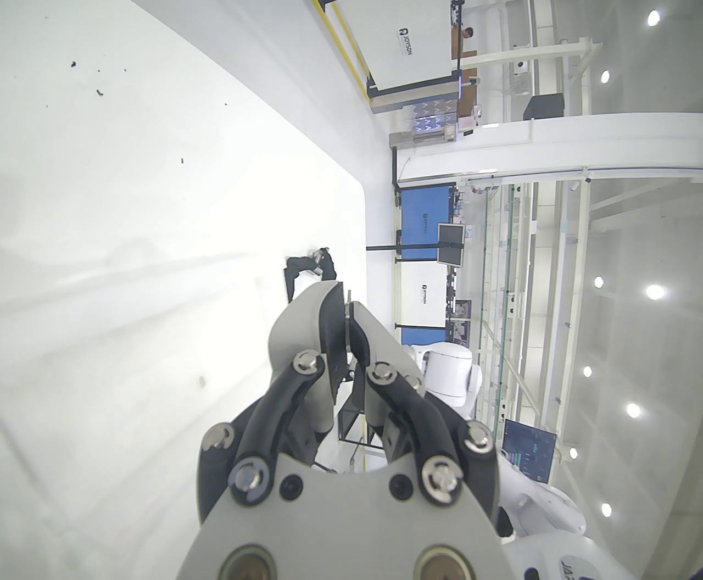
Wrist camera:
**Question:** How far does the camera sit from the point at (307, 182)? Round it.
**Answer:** The depth is 0.47 m.

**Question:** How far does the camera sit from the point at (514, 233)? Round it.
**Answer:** The depth is 5.81 m.

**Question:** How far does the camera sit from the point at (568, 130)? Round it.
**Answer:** The depth is 3.40 m.

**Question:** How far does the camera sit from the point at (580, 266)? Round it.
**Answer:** The depth is 4.63 m.

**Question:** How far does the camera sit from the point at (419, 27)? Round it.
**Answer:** The depth is 2.21 m.

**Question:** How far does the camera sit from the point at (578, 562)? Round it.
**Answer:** The depth is 0.34 m.

